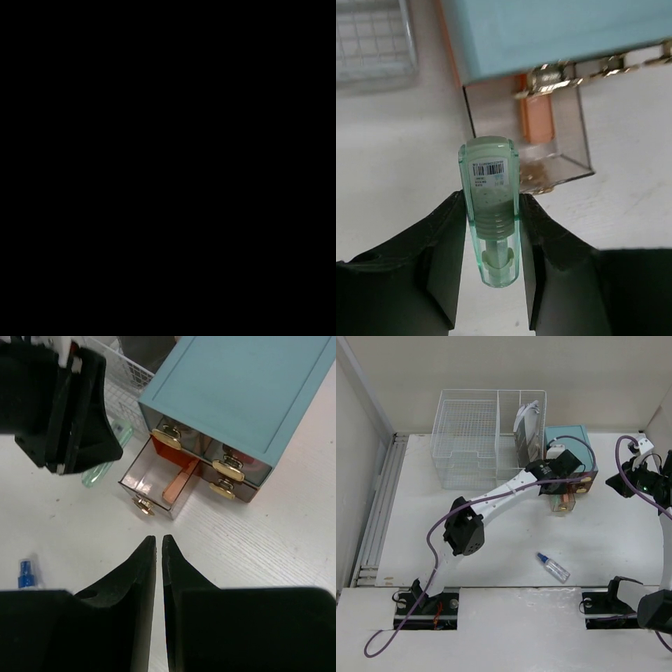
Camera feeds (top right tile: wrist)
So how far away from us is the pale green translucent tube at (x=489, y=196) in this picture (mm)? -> About 138 mm
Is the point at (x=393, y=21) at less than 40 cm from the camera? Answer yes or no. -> Yes
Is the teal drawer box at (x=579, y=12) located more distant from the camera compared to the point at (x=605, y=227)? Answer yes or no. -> No
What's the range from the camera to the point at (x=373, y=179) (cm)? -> About 26.2 cm
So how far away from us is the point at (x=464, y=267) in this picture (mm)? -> About 296 mm
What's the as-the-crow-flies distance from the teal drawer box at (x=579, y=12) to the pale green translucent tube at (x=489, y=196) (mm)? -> About 85 mm
